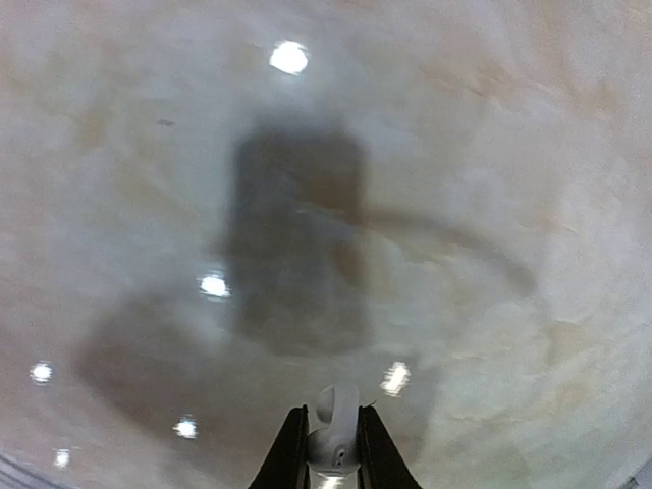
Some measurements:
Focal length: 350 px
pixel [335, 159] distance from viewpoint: 10cm.
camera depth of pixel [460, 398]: 14cm.
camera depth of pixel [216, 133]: 9cm.
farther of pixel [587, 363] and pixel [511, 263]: Pixel [587, 363].
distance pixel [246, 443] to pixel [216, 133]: 12cm.
